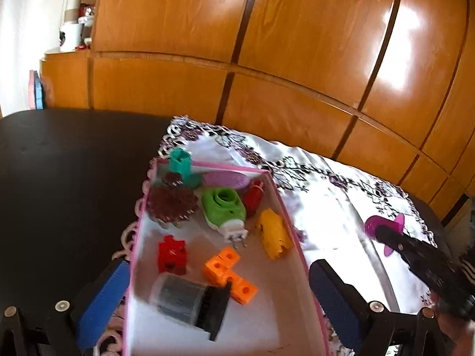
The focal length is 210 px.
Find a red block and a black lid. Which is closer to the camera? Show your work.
Red block: pixel (171, 257), depth ≈ 21.9 cm
Black lid: pixel (215, 309), depth ≈ 15.8 cm
Depths: 15.8 < 21.9
Answer: black lid
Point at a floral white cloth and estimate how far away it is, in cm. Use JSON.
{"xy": [336, 204], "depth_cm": 39.4}
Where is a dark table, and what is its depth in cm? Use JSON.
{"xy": [38, 176], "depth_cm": 28.0}
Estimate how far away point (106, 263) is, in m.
0.212
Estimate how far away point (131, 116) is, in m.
0.496
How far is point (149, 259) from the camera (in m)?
0.227
